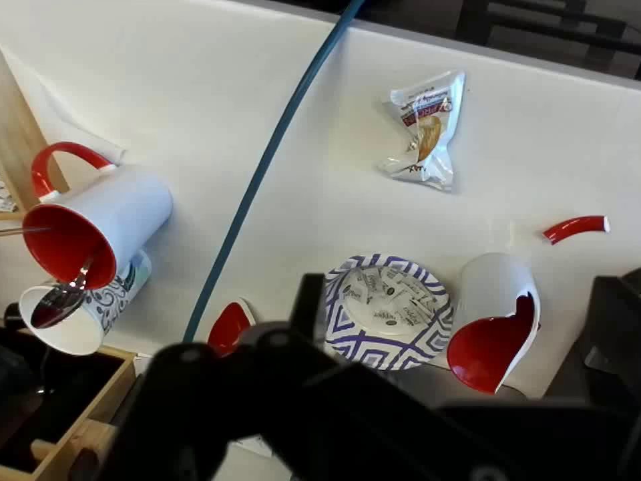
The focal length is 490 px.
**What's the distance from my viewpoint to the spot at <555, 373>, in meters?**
The depth is 0.529 meters.

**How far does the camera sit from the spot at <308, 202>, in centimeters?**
That's 49.9 centimeters.

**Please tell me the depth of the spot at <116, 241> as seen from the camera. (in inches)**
About 17.8 inches.

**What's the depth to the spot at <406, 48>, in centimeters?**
Its depth is about 39.7 centimeters.

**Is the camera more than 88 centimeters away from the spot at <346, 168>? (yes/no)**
no

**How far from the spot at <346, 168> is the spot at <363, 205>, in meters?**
About 0.042 meters.

